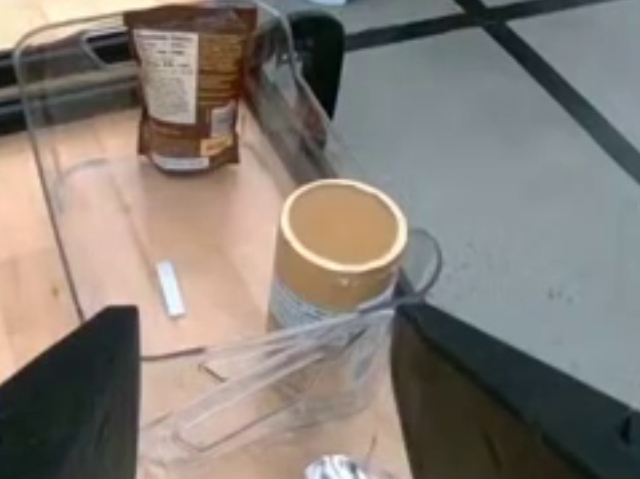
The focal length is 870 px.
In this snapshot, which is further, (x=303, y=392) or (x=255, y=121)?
(x=255, y=121)

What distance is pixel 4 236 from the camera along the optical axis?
0.522 m

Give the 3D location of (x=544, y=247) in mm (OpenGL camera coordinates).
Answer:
(421, -12, -1759)

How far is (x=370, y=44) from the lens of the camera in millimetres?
2175

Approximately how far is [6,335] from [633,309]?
4.637ft

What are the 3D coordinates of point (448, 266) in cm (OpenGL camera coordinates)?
(23.2, -4.7, -169.2)

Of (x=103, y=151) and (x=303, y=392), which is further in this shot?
(x=103, y=151)

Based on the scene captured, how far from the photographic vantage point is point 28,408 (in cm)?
7.3

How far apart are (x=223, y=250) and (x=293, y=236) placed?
141 mm

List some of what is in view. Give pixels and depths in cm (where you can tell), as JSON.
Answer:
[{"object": "small brown pouch", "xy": [191, 86], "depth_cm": 52.2}, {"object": "clear tray", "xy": [121, 239]}, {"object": "tan-lidded cup", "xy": [341, 247], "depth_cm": 40.6}]

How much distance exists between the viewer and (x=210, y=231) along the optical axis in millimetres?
544

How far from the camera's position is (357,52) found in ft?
7.055

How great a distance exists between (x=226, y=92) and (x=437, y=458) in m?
0.458

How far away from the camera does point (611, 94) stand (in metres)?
2.135

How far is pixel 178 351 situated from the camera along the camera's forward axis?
465 mm

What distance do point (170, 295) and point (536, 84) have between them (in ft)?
5.820

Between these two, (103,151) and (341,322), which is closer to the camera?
(341,322)

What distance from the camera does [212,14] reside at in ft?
1.636
